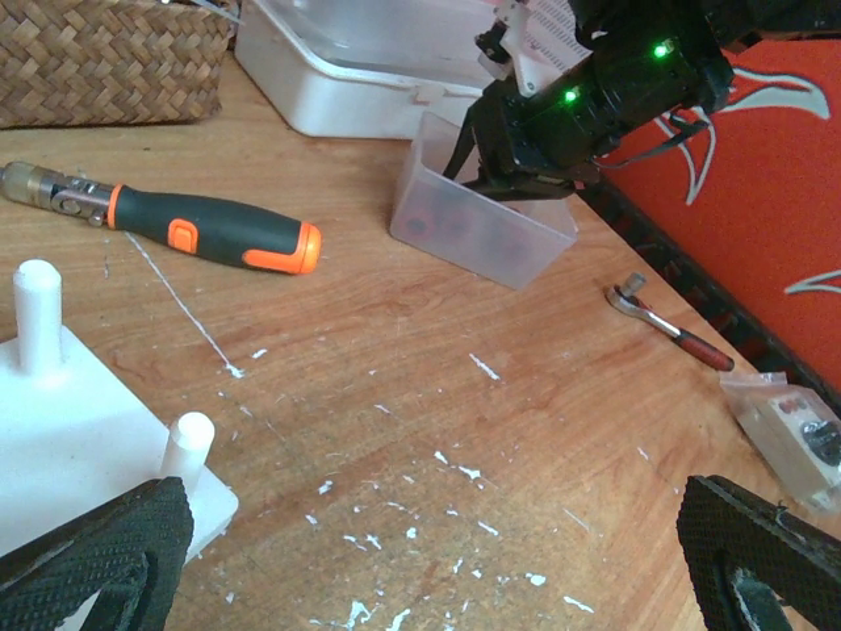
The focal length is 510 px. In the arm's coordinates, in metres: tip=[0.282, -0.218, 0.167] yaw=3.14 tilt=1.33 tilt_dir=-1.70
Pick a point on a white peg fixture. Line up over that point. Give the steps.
White peg fixture: at (67, 434)
Spot straight below the gripper: below the image
Gap right in the image ≈ -0.098 m
Gap up in the image ≈ 0.071 m
Image right, in the arm's axes = (cos(yaw), sin(yaw)) = (cos(3.14), sin(3.14)) = (-1.000, 0.002)
Image up, in the arm's axes = (-sin(yaw), cos(yaw)) = (-0.002, -1.000)
Move = gap right · image right + gap up · image up = -0.098 · (-1.000, 0.002) + 0.071 · (-0.002, -1.000) = (0.098, -0.071) m
Target = tip + move = (0.282, -0.218) + (0.098, -0.071) = (0.380, -0.289) m
Length of the move = √(0.098² + (-0.071)²) = 0.121 m
Lined up already (within 0.02 m)? 0.121 ≥ 0.02, so no
